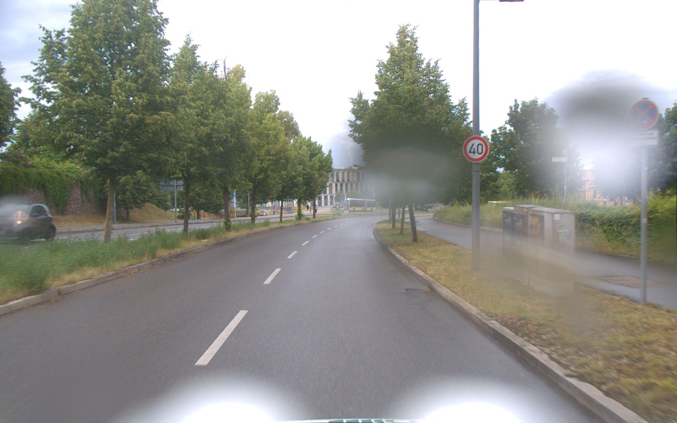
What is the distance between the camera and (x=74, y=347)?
20.0 ft

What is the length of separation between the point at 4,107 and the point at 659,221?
36.7m

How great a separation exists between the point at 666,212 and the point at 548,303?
23.3ft

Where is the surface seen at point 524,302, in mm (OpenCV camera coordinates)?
(2831, 1416, 8946)

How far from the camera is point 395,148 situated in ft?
71.9

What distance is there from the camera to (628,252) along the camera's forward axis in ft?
52.3

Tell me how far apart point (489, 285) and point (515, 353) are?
4.56m

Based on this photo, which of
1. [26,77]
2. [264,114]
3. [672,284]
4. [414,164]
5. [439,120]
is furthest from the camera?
[264,114]

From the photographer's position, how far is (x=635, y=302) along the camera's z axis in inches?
334

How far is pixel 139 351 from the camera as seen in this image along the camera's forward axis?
6071mm

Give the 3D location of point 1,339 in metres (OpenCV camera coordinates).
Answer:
(-3.86, 1.41, 6.41)

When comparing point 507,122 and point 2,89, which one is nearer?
point 2,89

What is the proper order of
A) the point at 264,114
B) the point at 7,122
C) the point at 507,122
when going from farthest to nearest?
1. the point at 507,122
2. the point at 7,122
3. the point at 264,114

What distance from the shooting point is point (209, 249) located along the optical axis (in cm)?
2030

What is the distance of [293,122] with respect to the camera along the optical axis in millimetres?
39587

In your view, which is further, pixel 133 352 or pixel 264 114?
pixel 264 114

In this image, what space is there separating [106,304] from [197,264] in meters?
6.38

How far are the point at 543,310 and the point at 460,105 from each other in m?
16.2

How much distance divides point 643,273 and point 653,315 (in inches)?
199

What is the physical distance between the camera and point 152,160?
1563 cm

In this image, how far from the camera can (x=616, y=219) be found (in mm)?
16823

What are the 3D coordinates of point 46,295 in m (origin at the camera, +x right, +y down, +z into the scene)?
(-4.76, 1.33, 9.09)

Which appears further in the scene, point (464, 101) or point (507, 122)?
point (507, 122)
